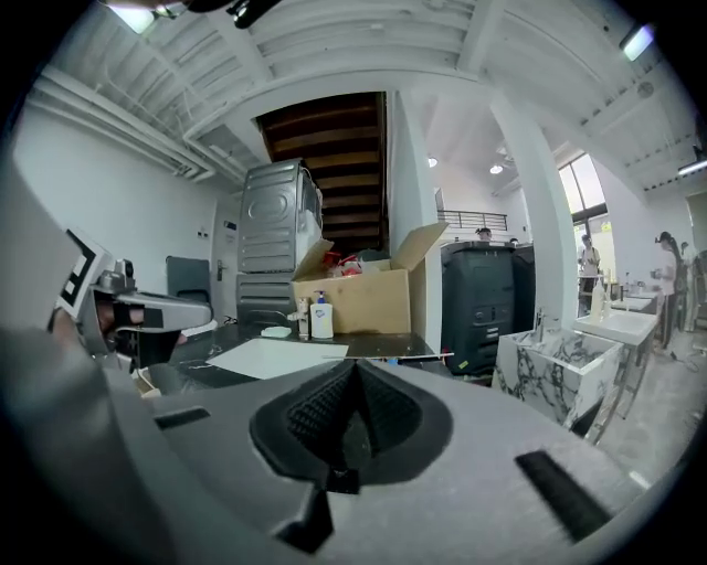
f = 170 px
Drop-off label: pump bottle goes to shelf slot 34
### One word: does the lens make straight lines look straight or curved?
Curved

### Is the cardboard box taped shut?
No, it's open.

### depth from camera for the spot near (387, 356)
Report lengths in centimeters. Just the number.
48.0

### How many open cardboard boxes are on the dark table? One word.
One

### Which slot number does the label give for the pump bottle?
Slot 34

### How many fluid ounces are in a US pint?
A US pint is 16 US fluid ounces.

